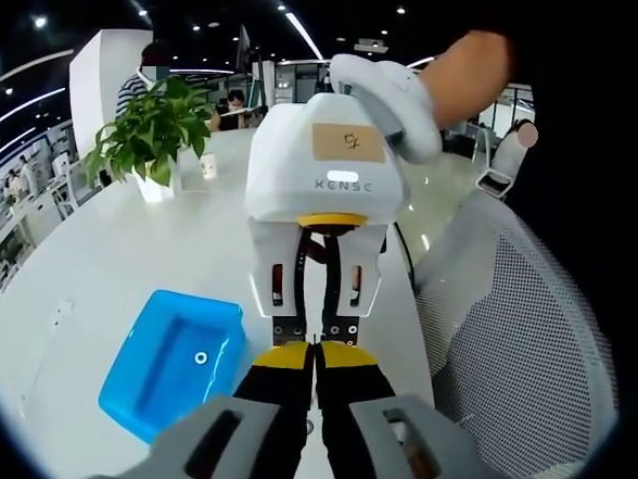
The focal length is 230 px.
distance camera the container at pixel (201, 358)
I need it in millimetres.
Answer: 208mm
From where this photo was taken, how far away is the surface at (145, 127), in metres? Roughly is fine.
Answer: 0.36m
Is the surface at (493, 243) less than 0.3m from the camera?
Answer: yes
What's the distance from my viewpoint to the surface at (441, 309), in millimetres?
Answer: 263mm
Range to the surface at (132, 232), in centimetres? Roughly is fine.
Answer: 41cm
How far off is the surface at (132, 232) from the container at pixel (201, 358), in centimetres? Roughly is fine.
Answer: 40cm
